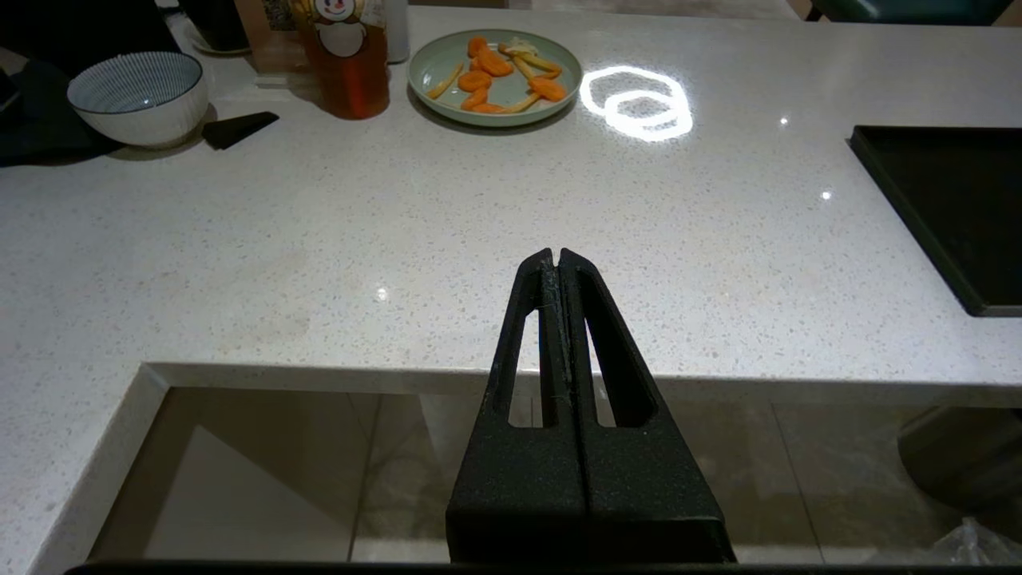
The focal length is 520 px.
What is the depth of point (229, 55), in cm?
63.9
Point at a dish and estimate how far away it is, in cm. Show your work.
Location: (437, 58)
Opposite edges: (408, 77), (580, 77)
Apparent size = 580 - 408 = 172 px
Actual size ≈ 19.9 cm
Depth = focal length * actual size / apparent size = 520 * 19.9 / 172 = 60.2 cm
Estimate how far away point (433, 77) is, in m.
0.61
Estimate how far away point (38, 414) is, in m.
0.34
